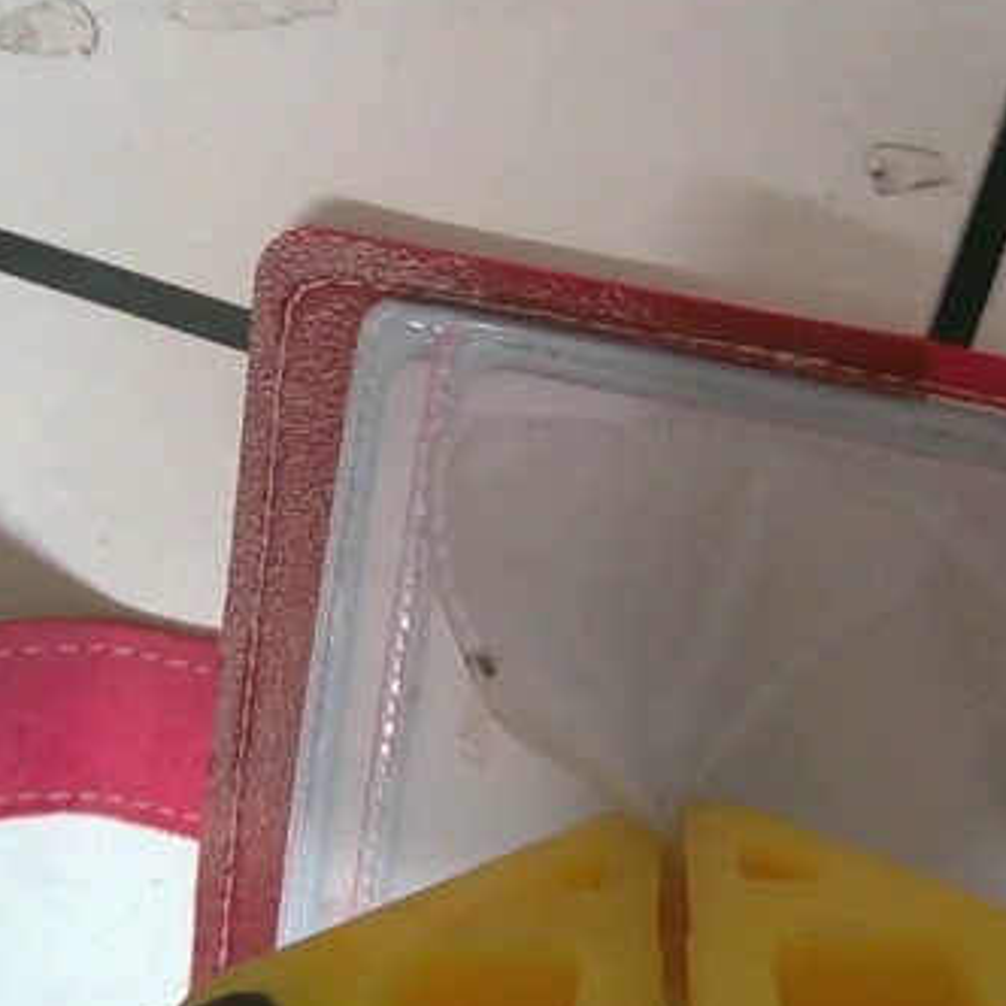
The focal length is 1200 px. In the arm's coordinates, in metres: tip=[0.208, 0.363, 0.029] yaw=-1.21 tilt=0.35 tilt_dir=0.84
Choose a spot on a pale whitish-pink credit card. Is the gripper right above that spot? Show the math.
Pale whitish-pink credit card: at (398, 707)
Going straight down, the gripper lands at: (695, 802)
Gap right in the picture ≈ -0.028 m
Gap up in the picture ≈ 0.007 m
Picture right, in the arm's axes = (cos(yaw), sin(yaw)) = (cos(-1.21), sin(-1.21)) = (0.353, -0.936)
Picture up, in the arm's axes = (-sin(yaw), cos(yaw)) = (0.936, 0.353)
Move = gap right × picture right + gap up × picture up = -0.028 × (0.353, -0.936) + 0.007 × (0.936, 0.353) = (-0.003, 0.029) m
New position = tip + move = (0.208, 0.363) + (-0.003, 0.029) = (0.205, 0.392) m
Length of the move = √((-0.003)² + 0.029²) = 0.029 m
Lined up (within 0.02 m)? 0.029 ≥ 0.02, so no
